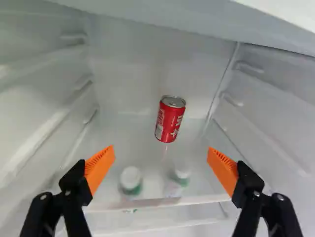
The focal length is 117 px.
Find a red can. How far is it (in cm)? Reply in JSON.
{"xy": [169, 120], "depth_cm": 25.4}
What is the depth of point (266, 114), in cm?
24.3
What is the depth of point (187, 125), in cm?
44.2
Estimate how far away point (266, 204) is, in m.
0.099
